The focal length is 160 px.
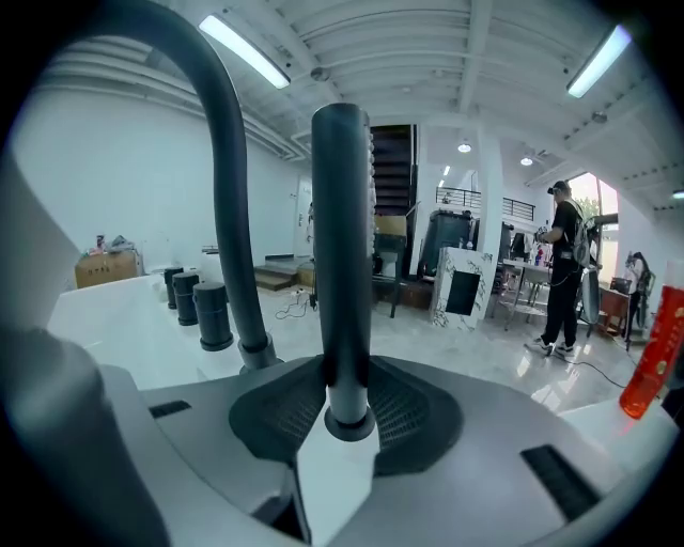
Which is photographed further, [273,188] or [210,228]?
[273,188]

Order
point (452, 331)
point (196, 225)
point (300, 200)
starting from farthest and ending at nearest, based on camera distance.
point (300, 200) > point (196, 225) > point (452, 331)

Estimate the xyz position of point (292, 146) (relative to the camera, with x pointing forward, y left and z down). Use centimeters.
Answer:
(280.5, 108.1, -265.0)

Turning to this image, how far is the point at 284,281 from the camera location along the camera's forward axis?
8.781ft

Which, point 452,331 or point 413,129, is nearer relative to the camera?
point 452,331

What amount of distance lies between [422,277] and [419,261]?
262 mm

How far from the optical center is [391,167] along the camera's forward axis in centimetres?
307.6

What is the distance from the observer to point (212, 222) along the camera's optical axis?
7.383 ft

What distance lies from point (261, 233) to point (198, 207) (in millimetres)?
1418

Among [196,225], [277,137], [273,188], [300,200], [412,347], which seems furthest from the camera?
[300,200]

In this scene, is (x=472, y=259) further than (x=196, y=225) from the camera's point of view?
No

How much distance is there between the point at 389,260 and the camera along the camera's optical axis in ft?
8.186

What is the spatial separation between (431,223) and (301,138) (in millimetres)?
2914

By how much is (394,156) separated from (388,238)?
7.509ft

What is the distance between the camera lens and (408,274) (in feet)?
7.977

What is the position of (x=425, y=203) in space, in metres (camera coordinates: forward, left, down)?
(2.315, -1.312, -1.115)

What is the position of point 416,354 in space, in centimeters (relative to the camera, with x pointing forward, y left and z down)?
(120.1, -60.3, 67.6)

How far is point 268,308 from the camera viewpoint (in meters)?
1.815

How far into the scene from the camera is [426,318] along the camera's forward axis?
6.087 ft

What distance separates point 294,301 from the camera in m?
2.077

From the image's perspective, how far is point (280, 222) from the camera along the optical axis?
147.03 inches

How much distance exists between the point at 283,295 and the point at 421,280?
6.834 feet

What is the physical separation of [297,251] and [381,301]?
3.034 metres
